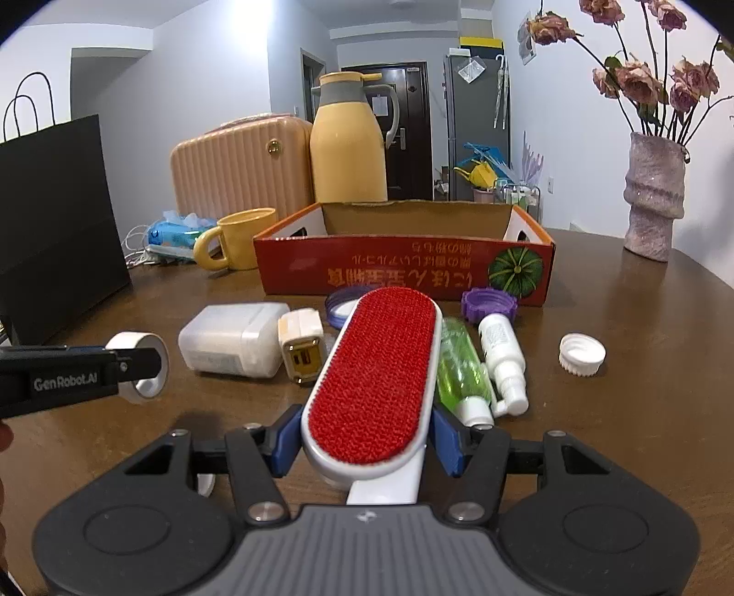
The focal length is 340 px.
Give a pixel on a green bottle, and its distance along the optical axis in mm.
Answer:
(459, 362), 215 mm

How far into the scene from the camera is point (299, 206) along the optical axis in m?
0.597

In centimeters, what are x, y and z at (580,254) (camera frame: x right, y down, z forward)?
(35.8, -12.9, 48.6)

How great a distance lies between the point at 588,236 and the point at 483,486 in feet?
2.331

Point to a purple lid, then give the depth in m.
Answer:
[489,305], 0.299 m

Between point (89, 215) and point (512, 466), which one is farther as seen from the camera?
point (89, 215)

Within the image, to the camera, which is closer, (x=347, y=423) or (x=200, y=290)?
(x=347, y=423)

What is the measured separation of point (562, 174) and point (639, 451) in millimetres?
1730

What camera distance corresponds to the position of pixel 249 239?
466 millimetres

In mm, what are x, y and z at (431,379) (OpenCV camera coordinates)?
(26, 20, 139)

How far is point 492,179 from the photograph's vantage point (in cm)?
236.6

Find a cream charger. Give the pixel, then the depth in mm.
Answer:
(303, 351), 242 mm

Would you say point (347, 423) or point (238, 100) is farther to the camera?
point (238, 100)

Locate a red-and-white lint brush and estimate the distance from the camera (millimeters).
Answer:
(376, 376), 138 millimeters

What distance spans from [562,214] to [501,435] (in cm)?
179.7

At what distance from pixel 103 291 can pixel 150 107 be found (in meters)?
3.369

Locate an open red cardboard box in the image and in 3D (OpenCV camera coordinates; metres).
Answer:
(404, 271), at (0.037, -0.061, 0.345)

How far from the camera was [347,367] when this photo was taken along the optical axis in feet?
0.468

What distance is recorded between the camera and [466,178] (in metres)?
2.547

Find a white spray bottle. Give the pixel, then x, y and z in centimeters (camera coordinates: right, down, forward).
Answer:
(503, 358), at (9.3, 1.9, 22.3)

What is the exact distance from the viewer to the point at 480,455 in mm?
80

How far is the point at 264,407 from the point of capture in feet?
0.761

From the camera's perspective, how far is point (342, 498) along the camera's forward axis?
167 mm
